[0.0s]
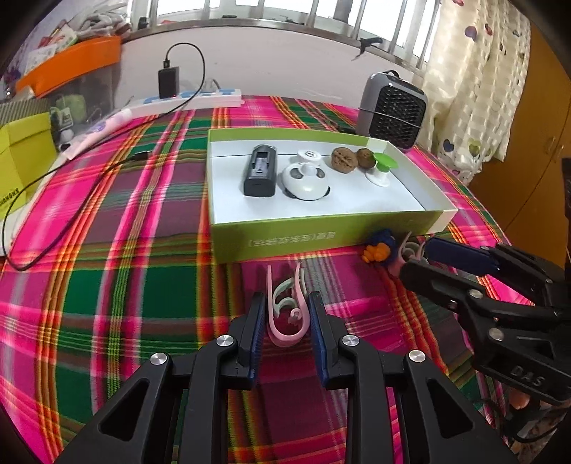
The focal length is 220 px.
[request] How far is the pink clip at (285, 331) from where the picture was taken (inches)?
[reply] Estimated at 4.6 inches.
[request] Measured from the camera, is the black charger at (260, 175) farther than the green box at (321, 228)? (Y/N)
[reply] Y
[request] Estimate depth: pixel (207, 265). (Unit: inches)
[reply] Approximately 5.5 inches.
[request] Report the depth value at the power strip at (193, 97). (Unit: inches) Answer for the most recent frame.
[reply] Somewhere near 12.9 inches.
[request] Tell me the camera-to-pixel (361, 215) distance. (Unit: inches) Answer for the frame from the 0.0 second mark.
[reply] About 5.5 inches from the camera.
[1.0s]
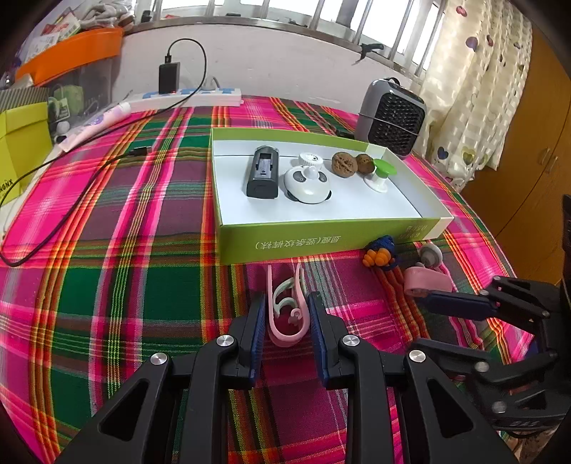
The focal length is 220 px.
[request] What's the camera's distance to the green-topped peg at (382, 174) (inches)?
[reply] Somewhere near 9.2 inches.
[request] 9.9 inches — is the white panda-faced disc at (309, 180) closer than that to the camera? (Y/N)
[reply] Y
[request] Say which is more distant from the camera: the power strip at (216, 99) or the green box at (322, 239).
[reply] It's the power strip.
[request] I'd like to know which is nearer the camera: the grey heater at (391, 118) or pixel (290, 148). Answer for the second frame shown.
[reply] Pixel (290, 148) is closer.
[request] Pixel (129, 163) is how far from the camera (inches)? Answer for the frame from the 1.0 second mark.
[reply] The camera is 7.5 inches from pixel (129, 163).
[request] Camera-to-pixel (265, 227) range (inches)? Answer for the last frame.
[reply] 4.8 inches or so.
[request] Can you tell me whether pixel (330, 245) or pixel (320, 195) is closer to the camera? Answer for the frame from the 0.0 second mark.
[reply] Pixel (330, 245) is the nearer one.
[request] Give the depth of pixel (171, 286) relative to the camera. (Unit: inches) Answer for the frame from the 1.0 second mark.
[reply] It's 4.8 inches away.
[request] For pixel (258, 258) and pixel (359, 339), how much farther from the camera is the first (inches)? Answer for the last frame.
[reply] by 2.6 inches
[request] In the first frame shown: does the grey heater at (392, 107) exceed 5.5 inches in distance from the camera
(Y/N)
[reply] Y
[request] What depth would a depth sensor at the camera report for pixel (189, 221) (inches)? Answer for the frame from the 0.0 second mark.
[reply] I'd say 6.3 inches.
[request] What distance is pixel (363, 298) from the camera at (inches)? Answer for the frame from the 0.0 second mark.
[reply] About 5.6 inches.
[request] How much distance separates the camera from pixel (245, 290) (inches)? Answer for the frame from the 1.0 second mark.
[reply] It's 5.2 inches away.
